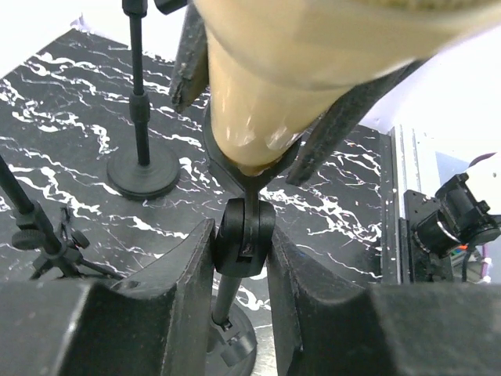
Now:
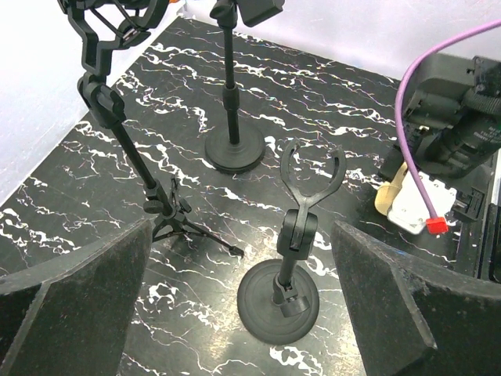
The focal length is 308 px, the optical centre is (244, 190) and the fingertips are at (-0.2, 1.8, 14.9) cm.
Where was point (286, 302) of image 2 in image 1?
[227, 345]
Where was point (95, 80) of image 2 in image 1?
out of view
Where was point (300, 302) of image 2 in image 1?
[245, 341]
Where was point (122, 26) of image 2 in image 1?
out of view
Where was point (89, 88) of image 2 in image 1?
out of view
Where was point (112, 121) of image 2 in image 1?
out of view
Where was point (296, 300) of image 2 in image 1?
[239, 340]
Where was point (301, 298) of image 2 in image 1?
[245, 336]
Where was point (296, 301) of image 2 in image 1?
[239, 341]
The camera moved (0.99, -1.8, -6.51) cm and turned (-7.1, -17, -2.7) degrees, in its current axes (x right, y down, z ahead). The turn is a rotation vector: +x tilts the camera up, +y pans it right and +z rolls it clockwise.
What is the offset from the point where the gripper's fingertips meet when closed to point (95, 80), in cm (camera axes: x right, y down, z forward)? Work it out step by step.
Match in image 1: out of view, so can't triangulate
Depth by eye ≈ 21.0 cm
Right of the camera ≈ -10.3 cm
Down from the camera ≈ -7.6 cm
From the fingertips = (right, down, depth) - fingertips = (-10.3, -7.6, 21.0) - (-0.2, 1.8, 14.9) = (-10.1, -9.4, 6.1) cm
Would the fingertips close on that exact spot? no
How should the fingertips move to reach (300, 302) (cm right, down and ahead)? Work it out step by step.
Match in image 1: (245, 341)
Lens distortion: small
Corrected for the turn = (245, 341) rotated by (7.1, 17, 2.7) degrees = (330, 303)
Shift in x = 330 - 300 = 30 px
Pixels from centre = 330 - 244 = 86 px
Depth = (focal length * move right - pixels from centre * move ahead) / shift = (308 * 0.99 - 86 * (-6.51)) / 30 = (304.92 - (-559.86)) / 30 = 864.78 / 30 = 28.8 cm
Right of the camera = (x - centre x) * depth / focal length = (300 - 244) * 28.8 / 308 = 5.2 cm
Down from the camera = (y - centre y) * depth / focal length = (302 - 190) * 28.8 / 308 = 10.5 cm
From the fingertips = (right, down, depth) - fingertips = (5.2, 10.5, 28.8) - (-0.2, 1.8, 14.9) = (5.4, 8.7, 13.9) cm
Would the fingertips close on that exact spot? no
